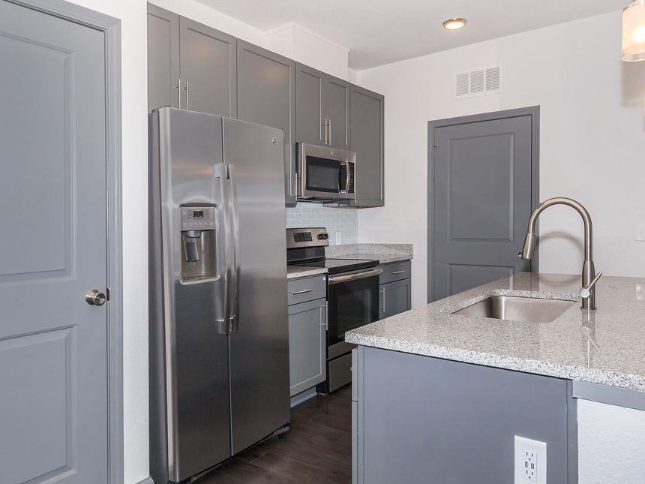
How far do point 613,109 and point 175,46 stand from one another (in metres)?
2.99

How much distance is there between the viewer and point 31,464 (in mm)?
1957

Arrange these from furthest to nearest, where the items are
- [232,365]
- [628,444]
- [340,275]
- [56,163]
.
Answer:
[340,275]
[232,365]
[56,163]
[628,444]

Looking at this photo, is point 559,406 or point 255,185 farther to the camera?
point 255,185

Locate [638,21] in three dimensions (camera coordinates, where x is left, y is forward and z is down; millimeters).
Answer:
(-958, 1483, -667)

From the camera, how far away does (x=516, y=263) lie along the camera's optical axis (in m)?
3.94

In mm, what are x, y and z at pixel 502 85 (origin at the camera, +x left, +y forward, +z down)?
(-1459, 4001, -1265)

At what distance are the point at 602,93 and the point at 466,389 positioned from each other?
3.16 m

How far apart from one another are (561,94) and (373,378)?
3195mm

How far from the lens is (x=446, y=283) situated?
432cm

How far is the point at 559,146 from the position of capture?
374 cm

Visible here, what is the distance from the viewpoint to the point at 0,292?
187 cm

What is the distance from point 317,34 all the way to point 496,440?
349 centimetres

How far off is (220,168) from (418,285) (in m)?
2.53

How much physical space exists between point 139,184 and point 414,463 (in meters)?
1.70

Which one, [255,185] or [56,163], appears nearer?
[56,163]

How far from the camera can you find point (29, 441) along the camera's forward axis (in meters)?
1.95

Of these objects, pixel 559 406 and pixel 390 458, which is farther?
pixel 390 458

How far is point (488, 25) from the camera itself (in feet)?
12.3

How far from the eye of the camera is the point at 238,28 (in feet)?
12.3

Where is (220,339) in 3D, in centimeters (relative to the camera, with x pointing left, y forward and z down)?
(52, 252, 49)

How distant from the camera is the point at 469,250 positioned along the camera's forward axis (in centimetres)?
419

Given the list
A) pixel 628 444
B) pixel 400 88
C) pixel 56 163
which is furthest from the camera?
pixel 400 88
